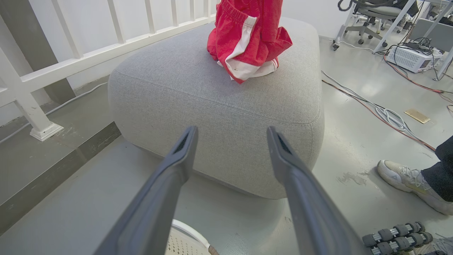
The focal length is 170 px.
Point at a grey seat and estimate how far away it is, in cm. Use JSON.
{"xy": [212, 95], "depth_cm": 34.7}
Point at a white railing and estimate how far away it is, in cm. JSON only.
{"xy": [70, 67], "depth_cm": 54.2}
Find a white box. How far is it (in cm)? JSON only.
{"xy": [410, 58], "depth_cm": 163.6}
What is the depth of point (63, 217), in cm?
42.3
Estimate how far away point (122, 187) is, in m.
0.504
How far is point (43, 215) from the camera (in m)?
0.418
